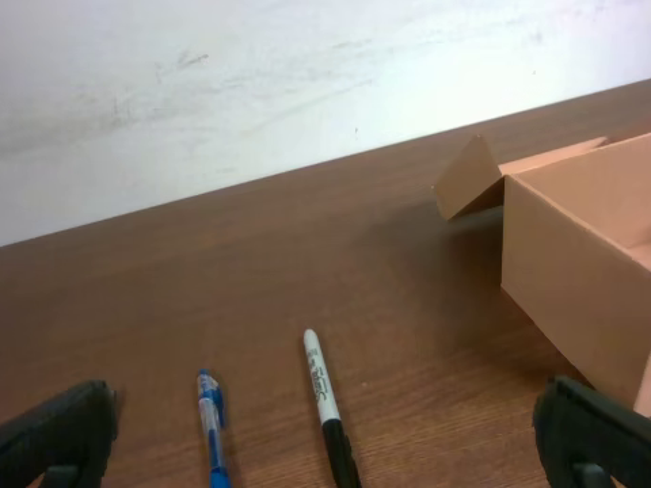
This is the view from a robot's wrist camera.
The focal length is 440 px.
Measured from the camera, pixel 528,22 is 58 cm away.
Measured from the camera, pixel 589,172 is 31 cm away.
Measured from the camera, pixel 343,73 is 57 cm away.
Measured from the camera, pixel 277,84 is 56 cm away.
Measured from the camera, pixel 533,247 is 29 cm away.
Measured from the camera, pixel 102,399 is 9 cm away.
